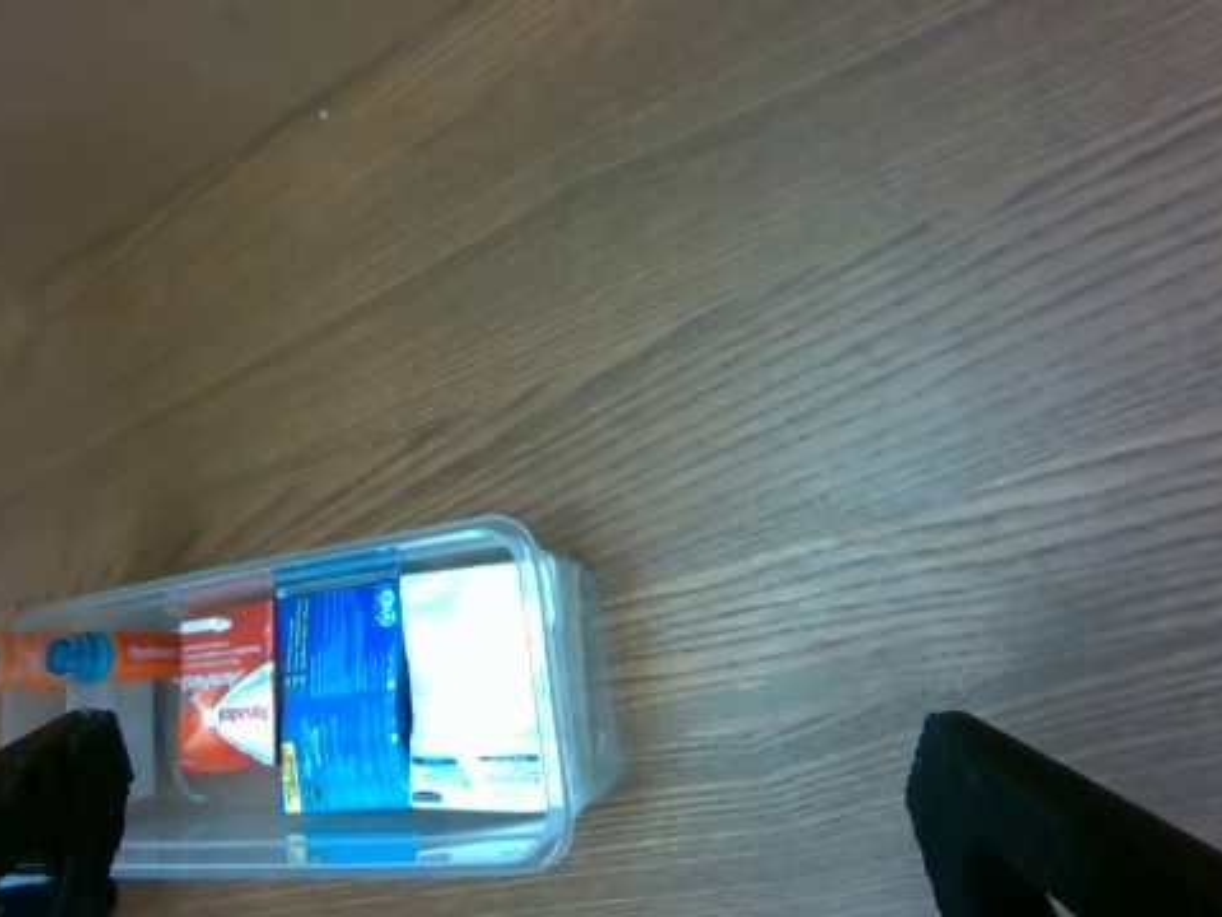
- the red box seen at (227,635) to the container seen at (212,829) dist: 4 inches
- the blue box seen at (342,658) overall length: 4 inches
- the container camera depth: 17 inches
